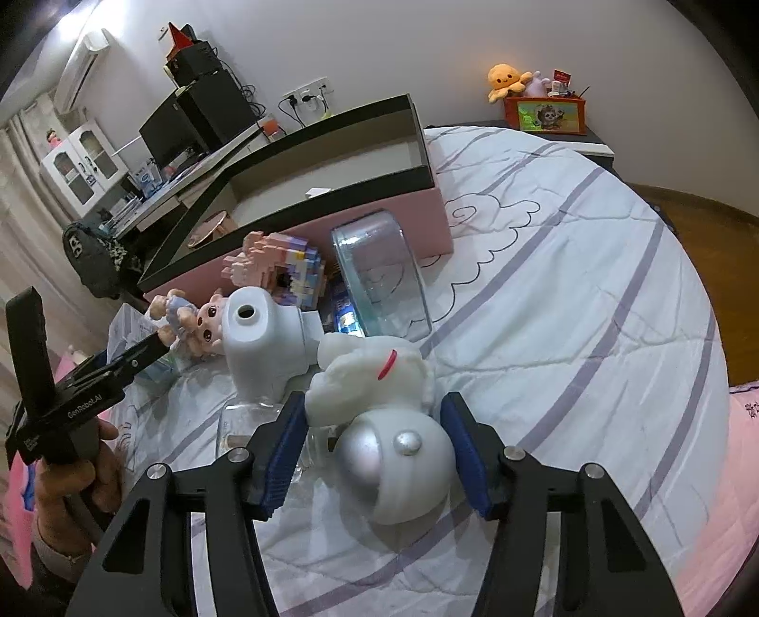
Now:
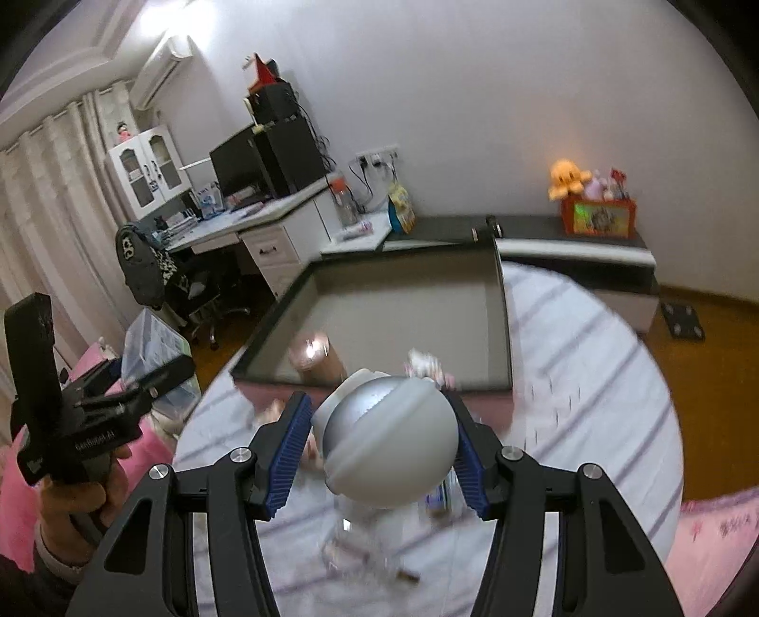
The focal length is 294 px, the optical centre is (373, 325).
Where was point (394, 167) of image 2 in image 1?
[325, 98]
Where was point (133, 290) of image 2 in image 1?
[89, 287]
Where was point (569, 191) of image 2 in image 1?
[510, 91]
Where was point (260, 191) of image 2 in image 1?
[194, 153]
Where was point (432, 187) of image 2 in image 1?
hidden
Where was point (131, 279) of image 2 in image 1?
[85, 277]
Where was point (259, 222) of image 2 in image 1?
[194, 178]
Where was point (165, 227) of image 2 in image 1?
[109, 216]
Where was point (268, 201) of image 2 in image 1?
[202, 158]
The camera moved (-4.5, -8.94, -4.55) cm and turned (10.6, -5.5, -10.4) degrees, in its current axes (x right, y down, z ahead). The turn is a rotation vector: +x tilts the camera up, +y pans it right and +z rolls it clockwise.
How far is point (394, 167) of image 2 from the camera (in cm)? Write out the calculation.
Match in image 1: (325, 98)
Lens distortion: too large to triangulate
Depth by eye ≈ 129.1 cm
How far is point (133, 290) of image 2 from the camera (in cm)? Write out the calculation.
Match in image 1: (89, 287)
Lens distortion: too large to triangulate
Depth by eye ≈ 135.7 cm
